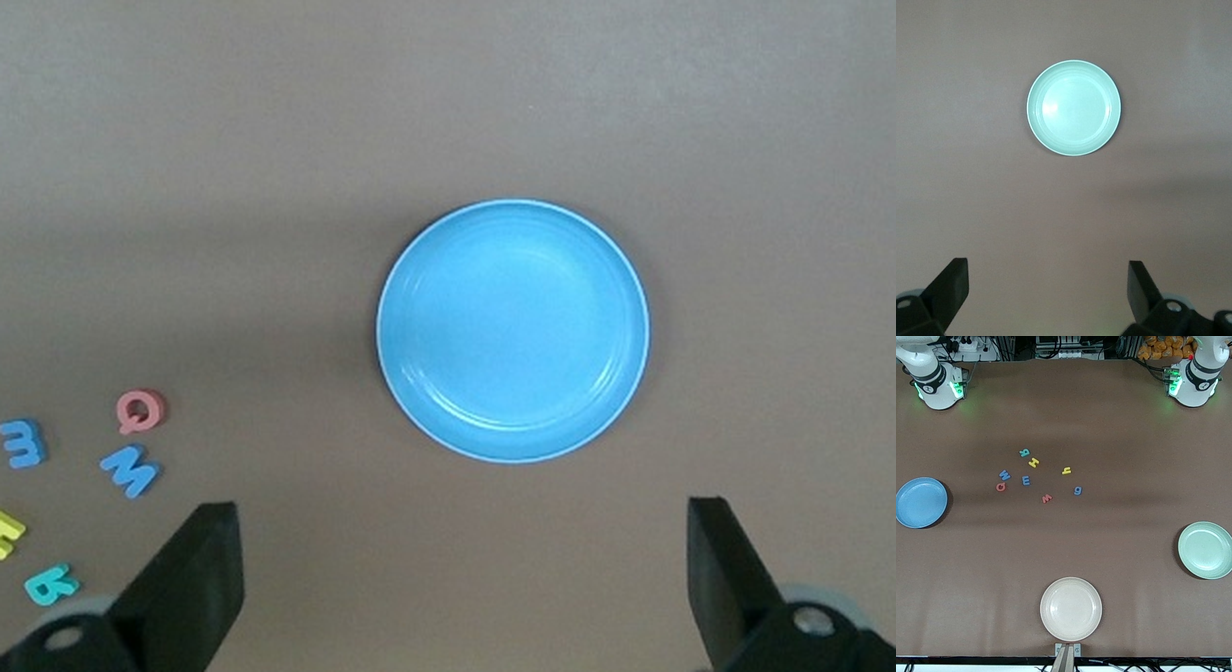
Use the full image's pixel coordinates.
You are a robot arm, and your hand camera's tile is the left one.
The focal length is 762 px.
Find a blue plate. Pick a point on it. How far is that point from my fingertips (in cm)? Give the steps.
Where the fingertips would meet: at (466, 510), depth ≈ 16.4 cm
Blue plate: at (512, 332), depth ≈ 57.1 cm
Ahead = object depth − fingertip depth = 57.1 − 16.4 = 40.7 cm
Right of the fingertips ≈ 0.8 cm
Down from the fingertips ≈ 1.4 cm
Straight-line distance = √(ahead² + right² + down²) = √(40.7² + 0.8² + 1.4²) = 40.7 cm
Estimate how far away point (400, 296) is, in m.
0.562
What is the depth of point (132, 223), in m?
0.565
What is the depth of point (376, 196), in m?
0.562
